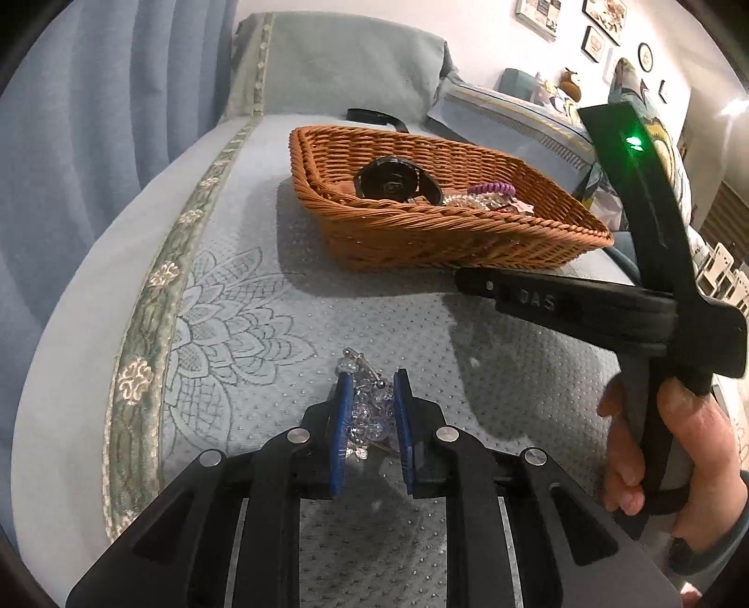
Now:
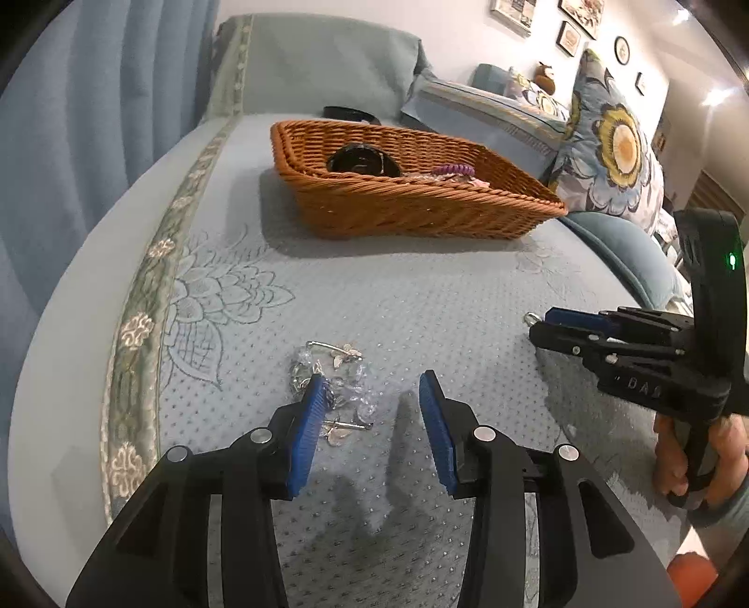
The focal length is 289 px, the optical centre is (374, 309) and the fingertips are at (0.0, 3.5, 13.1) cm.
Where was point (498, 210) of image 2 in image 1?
[545, 242]
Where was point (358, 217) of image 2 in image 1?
[392, 249]
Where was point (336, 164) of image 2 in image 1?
[366, 181]
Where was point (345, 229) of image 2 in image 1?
[376, 262]
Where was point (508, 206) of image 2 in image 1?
[558, 239]
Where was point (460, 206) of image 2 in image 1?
[507, 238]
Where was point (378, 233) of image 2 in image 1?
[413, 266]
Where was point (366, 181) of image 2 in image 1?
[405, 212]
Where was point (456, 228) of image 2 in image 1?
[498, 260]
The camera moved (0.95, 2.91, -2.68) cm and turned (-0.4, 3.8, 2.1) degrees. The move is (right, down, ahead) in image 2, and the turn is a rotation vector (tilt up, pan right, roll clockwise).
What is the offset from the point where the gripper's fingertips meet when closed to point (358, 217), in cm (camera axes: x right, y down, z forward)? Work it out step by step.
In image 1: (392, 249)
Lens distortion: too large to triangulate
Depth by eye ~ 19.6 cm
Right of the camera ~ -1.1 cm
Down from the camera ~ -6.5 cm
Offset = (right, down, depth) - fingertips = (-1.1, -6.5, 19.6) - (0.0, 3.5, 13.1) = (-1.1, -10.0, 6.5) cm
If I closed now, would that point be between the fingertips? no
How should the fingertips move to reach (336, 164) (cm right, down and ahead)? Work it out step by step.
In image 1: (366, 181)
Lens distortion: too large to triangulate
Depth by eye ~ 22.2 cm
Right of the camera ~ -3.2 cm
Down from the camera ~ -12.3 cm
Offset = (right, down, depth) - fingertips = (-3.2, -12.3, 22.2) - (0.0, 3.5, 13.1) = (-3.2, -15.8, 9.1) cm
If I closed now, would that point be between the fingertips? no
